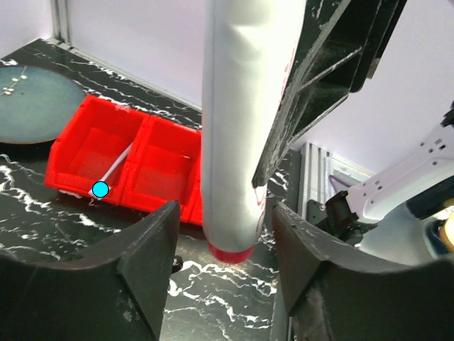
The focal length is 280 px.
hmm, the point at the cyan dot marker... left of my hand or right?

left

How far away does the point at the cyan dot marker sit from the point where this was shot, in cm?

44.4

